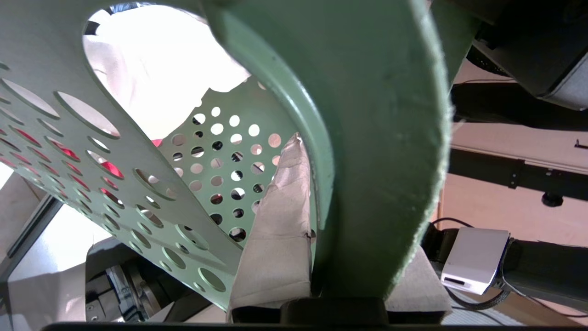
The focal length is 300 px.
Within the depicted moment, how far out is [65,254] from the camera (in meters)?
0.426

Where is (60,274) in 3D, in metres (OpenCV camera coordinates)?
(-0.338, 0.156, 0.429)

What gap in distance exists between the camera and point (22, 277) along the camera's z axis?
16.10 inches

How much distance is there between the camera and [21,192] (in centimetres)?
58.1

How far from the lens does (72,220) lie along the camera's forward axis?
1.377 feet

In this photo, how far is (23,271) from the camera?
1.337 ft

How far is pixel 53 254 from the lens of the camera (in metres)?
0.421

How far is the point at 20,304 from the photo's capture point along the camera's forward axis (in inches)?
16.38

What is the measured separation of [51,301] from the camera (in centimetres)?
43.3

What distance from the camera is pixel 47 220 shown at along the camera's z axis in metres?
0.402
